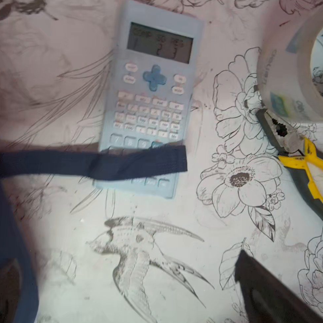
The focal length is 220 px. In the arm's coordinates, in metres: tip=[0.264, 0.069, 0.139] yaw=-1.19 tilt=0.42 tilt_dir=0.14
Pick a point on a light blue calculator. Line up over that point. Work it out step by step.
Light blue calculator: pixel (149, 98)
Going straight down, the gripper lands at: (112, 190)
Error right in the image ≈ 0.033 m
Error up in the image ≈ 0.083 m
Image right, in the arm's axes = (cos(yaw), sin(yaw)) = (cos(-1.19), sin(-1.19)) = (0.372, -0.928)
Image up, in the arm's axes = (-sin(yaw), cos(yaw)) = (0.928, 0.372)
Move = error right × image right + error up × image up = 0.033 × (0.372, -0.928) + 0.083 × (0.928, 0.372) = (0.089, 0.000) m
Goal = tip + move = (0.264, 0.069) + (0.089, 0.000) = (0.353, 0.069) m
Length of the move = √(0.089² + 0.000²) = 0.089 m
Lined up already (within 0.02 m)? 0.089 ≥ 0.02, so no
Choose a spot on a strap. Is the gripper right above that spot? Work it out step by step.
Strap: pixel (92, 160)
Going straight down, the gripper lands at: (112, 190)
Error right in the image ≈ -0.019 m
Error up in the image ≈ 0.030 m
Image right, in the arm's axes = (cos(yaw), sin(yaw)) = (cos(-1.19), sin(-1.19)) = (0.372, -0.928)
Image up, in the arm's axes = (-sin(yaw), cos(yaw)) = (0.928, 0.372)
Move = error right × image right + error up × image up = -0.019 × (0.372, -0.928) + 0.030 × (0.928, 0.372) = (0.021, 0.029) m
Goal = tip + move = (0.264, 0.069) + (0.021, 0.029) = (0.285, 0.098) m
Length of the move = √(0.021² + 0.029²) = 0.036 m
Lined up (within 0.02 m)? 0.036 ≥ 0.02, so no
